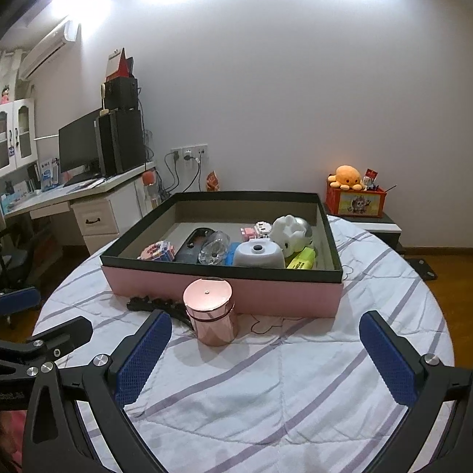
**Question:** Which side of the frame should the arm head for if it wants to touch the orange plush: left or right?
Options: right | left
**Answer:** right

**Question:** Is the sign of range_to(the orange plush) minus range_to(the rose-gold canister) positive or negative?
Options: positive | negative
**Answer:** positive

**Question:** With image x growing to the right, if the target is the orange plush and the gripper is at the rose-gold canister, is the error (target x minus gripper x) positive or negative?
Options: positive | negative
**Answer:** positive

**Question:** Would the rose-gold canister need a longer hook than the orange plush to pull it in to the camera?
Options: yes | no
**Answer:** no

